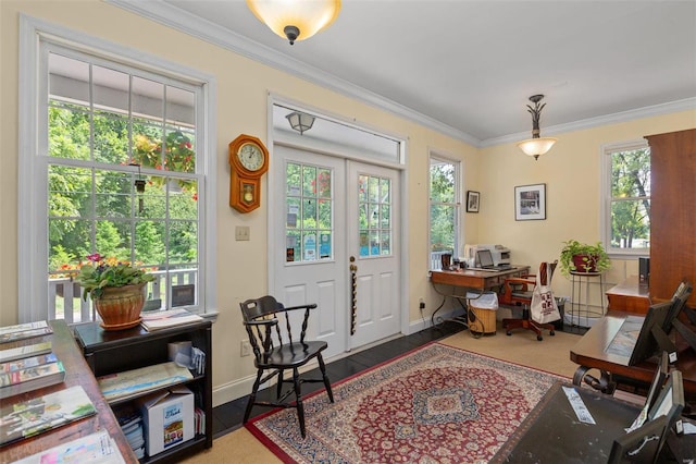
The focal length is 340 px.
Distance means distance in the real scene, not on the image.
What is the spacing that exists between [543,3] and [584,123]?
279 cm

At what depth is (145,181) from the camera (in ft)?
7.23

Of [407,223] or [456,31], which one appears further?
[407,223]

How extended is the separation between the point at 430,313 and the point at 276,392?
238 centimetres

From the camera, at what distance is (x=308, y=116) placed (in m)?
3.07

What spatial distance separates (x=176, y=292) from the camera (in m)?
2.31

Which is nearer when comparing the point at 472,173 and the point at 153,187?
the point at 153,187

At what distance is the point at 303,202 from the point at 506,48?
2.06 meters

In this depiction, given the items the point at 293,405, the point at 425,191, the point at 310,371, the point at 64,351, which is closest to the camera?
the point at 64,351

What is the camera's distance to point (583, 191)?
171 inches

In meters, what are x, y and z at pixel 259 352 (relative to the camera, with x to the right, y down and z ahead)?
(-0.57, 0.77, 2.16)

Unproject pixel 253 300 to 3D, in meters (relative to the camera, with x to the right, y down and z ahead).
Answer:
(-0.67, 0.49, 2.43)

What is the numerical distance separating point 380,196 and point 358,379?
6.32 ft

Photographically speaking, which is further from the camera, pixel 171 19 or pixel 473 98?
pixel 473 98

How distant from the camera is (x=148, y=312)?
215 centimetres

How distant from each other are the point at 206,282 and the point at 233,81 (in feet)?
4.89

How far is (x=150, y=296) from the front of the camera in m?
2.23

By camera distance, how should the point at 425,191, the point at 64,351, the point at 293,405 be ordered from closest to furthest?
the point at 64,351, the point at 293,405, the point at 425,191

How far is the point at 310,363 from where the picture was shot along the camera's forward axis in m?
3.11

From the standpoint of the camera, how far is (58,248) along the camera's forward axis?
190 centimetres

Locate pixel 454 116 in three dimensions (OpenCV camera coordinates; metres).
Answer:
(1.32, -1.44, 4.21)

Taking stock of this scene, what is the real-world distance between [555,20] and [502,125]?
2.35 meters

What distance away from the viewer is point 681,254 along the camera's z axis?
189 centimetres
